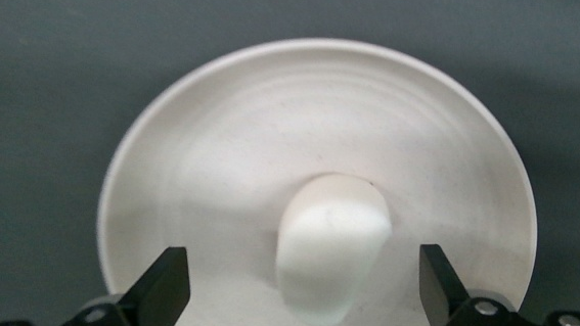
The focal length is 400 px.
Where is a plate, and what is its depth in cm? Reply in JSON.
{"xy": [208, 169], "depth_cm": 18.9}
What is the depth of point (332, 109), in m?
0.18
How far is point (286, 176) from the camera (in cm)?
19.3
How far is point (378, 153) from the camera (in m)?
0.19
